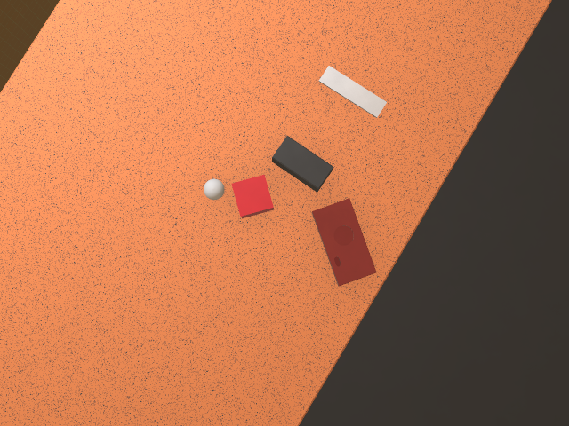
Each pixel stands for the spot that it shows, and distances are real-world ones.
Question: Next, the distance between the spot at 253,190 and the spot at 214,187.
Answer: 0.053m

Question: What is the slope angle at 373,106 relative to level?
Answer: 0 deg

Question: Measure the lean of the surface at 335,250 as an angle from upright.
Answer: 90 deg

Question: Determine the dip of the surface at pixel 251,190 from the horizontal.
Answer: 0 deg

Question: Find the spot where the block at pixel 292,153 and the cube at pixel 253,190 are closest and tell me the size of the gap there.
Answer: 0.023m

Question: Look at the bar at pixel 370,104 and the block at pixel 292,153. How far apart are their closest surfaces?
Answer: 0.089m

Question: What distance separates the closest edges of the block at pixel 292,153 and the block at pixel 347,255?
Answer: 0.022m

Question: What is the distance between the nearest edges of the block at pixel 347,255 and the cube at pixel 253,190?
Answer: 0.049m

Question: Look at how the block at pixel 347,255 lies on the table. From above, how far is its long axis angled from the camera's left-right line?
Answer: 70 deg

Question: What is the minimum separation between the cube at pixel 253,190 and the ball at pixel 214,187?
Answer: 0.011m

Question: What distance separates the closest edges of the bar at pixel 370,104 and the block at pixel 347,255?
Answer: 0.113m

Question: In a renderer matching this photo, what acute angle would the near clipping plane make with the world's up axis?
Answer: 86 deg

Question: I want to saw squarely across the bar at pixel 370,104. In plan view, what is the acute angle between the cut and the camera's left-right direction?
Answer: 62 deg

